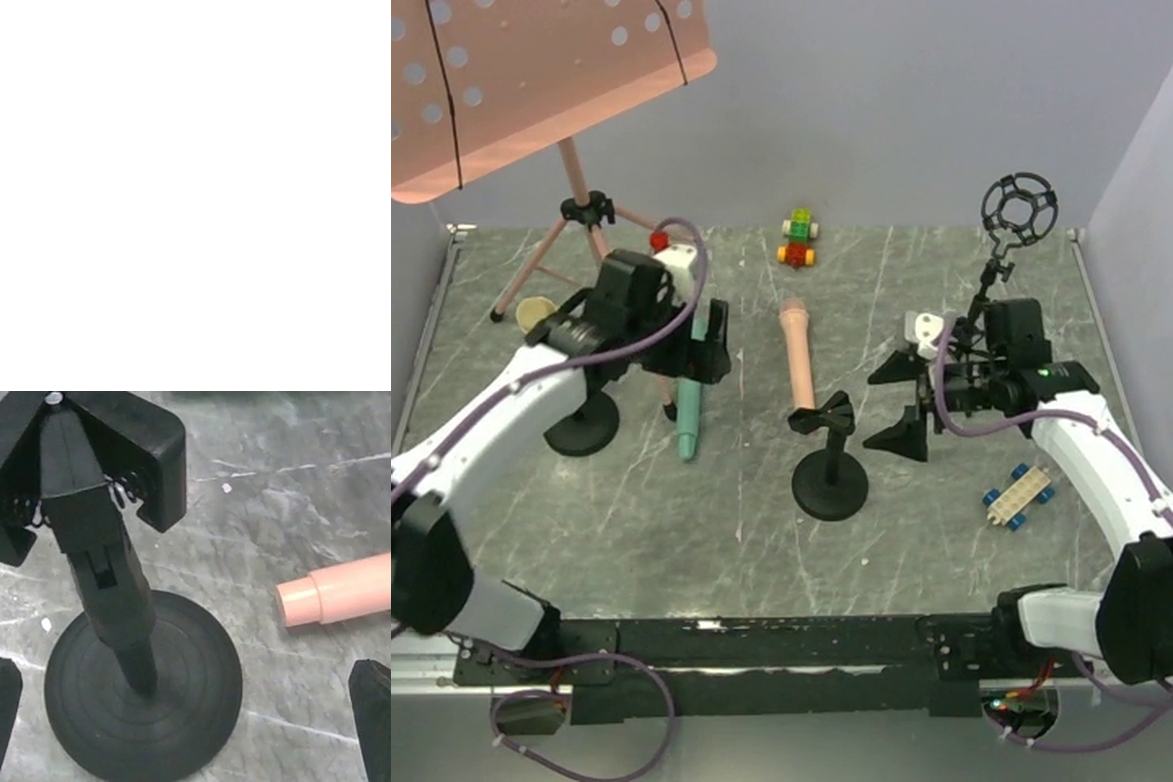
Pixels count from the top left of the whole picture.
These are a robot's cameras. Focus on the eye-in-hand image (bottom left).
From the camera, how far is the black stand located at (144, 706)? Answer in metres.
Approx. 0.310 m.
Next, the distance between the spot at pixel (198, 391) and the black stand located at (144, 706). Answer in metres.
Approx. 0.225 m.
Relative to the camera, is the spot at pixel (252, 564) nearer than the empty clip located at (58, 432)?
No.
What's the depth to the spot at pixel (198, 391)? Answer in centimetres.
Approx. 40.9 cm.
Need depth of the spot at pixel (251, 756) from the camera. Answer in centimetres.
Approx. 31.5 cm.
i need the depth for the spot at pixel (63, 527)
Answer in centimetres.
Approx. 12.6 cm.
